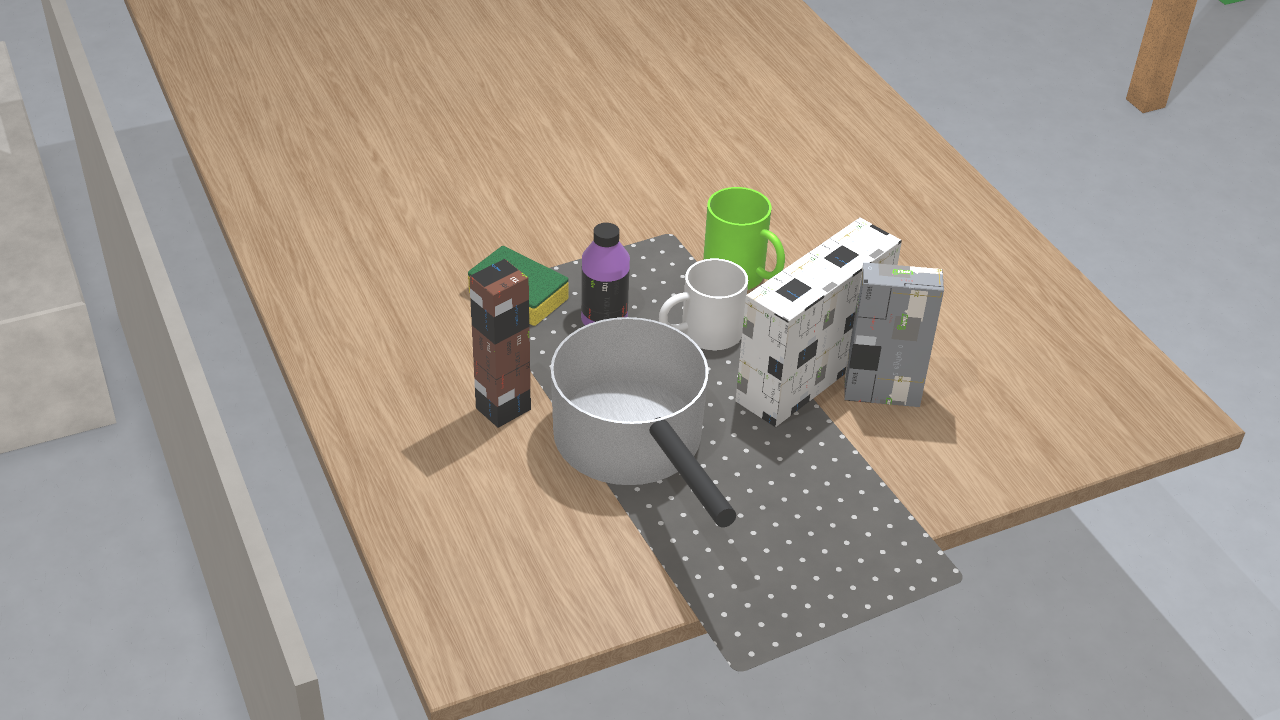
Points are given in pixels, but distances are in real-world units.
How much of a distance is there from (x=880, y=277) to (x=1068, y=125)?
1.875 m

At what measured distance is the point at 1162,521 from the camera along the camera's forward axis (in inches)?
101.75

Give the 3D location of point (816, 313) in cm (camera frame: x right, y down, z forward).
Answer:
(19.1, -5.0, 173.4)

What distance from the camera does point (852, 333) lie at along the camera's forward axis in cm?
180.6

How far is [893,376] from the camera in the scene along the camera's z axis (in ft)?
5.920

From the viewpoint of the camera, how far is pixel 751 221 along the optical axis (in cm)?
198.9

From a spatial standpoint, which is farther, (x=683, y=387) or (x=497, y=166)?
(x=497, y=166)

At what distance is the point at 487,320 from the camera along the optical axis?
169.0 cm

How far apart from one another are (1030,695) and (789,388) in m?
0.815

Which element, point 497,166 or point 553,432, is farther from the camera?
point 497,166

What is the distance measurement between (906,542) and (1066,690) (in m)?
0.790

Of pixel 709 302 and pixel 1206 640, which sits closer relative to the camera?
pixel 709 302

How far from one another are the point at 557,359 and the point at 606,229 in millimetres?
187

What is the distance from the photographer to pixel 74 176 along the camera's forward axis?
3181 mm

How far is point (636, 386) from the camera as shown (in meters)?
1.837

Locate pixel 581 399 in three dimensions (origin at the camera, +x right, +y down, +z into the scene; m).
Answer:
(-0.066, 0.045, 1.818)

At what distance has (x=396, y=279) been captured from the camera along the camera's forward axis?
197.2 centimetres
